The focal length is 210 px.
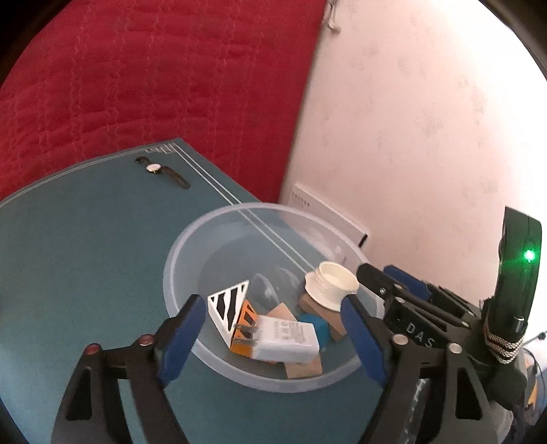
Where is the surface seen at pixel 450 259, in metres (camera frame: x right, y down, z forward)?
(0.593, 0.066, 0.527)

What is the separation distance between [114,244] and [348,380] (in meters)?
0.309

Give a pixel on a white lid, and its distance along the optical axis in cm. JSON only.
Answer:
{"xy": [330, 283], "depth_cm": 20.2}

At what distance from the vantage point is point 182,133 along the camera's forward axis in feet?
1.661

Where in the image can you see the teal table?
[68,256]

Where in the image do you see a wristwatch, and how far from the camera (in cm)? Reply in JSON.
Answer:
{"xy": [159, 168], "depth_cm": 34.9}

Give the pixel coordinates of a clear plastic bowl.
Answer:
[178, 246]

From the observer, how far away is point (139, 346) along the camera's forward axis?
0.062 metres

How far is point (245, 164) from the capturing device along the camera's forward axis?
74.2 cm

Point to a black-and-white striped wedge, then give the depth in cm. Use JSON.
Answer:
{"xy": [229, 304], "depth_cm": 16.8}

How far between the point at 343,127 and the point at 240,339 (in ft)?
2.553

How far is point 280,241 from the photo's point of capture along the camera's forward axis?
0.942 feet

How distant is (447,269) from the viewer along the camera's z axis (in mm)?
542

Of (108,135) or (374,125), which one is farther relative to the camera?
(374,125)

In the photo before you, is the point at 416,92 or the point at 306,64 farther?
the point at 306,64

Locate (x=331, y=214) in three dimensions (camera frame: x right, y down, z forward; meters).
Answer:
(0.234, -0.106, 0.840)

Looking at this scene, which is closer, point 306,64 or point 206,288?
point 206,288

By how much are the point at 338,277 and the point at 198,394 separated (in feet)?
0.592

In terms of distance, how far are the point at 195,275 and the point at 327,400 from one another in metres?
0.178

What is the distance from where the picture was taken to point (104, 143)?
0.359 meters

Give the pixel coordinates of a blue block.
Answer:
(318, 328)

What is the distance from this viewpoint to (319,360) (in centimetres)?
15.5

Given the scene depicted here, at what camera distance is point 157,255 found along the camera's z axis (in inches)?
8.75
